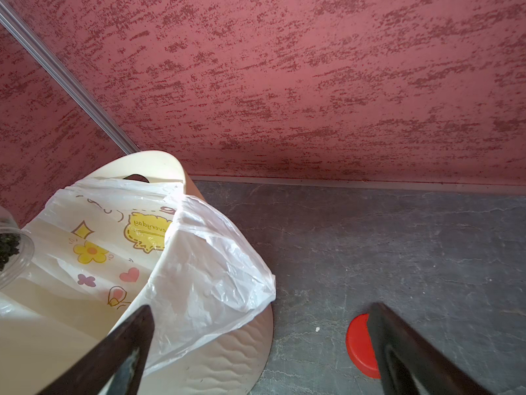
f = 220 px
If I wanted my jaws lined up with the red lid at pixel <357, 336>, how far would I slide sideways? (in centimetres) A rough figure will do. Reply in plain English.
=> Roughly 14 centimeters to the right.
In the wrist camera image, does the gripper need to move up or down to point straight at the red lid at pixel <357, 336>? Reply in plain English.
=> Down from the camera's view.
how far from the bag at pixel <134, 244> are the gripper tips right now
(in centimetres) A rough figure will do. Reply in plain English.
=> roughly 30 centimeters
What forward advance puts the fingertips level with the red lid at pixel <357, 336>? (in centimetres) A rough figure will do. Reply in plain English.
=> Roughly 13 centimeters.
